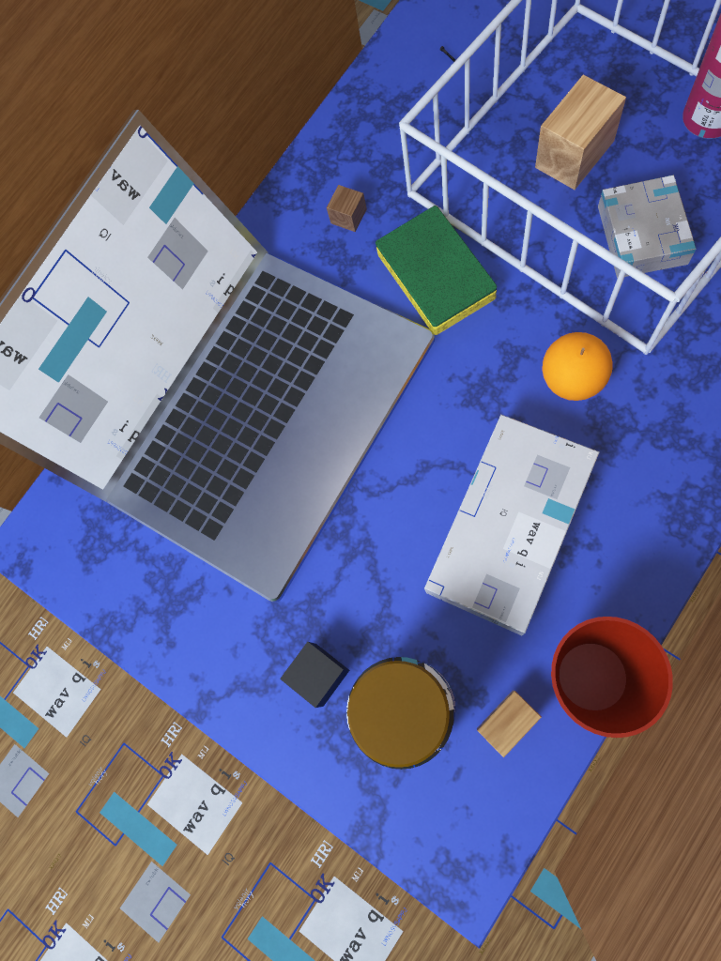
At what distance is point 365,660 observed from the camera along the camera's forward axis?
2.279 feet

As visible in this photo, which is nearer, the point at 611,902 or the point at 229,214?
the point at 229,214

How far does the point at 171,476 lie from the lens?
0.752 m

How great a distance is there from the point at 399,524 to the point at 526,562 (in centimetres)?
12.7

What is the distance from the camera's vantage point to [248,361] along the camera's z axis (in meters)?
0.772

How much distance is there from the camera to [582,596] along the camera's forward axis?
0.684 metres

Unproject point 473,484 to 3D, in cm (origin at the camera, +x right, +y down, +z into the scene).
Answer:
(10.1, 0.4, 68.2)

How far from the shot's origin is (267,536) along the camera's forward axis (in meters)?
0.724

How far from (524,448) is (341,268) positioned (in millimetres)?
278

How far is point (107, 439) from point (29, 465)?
0.523m

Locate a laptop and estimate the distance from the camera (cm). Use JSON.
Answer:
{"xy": [194, 367], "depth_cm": 77.8}

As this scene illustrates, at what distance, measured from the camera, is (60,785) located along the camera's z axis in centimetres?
147.1

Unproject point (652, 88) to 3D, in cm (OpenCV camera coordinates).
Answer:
(30.7, -41.1, 80.4)

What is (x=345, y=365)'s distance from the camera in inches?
29.81

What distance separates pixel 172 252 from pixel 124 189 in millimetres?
72

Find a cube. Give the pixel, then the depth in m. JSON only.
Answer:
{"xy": [346, 207], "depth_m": 0.782}

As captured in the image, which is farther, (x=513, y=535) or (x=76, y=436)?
(x=76, y=436)

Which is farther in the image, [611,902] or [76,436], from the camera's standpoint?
[611,902]

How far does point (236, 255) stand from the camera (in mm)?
775
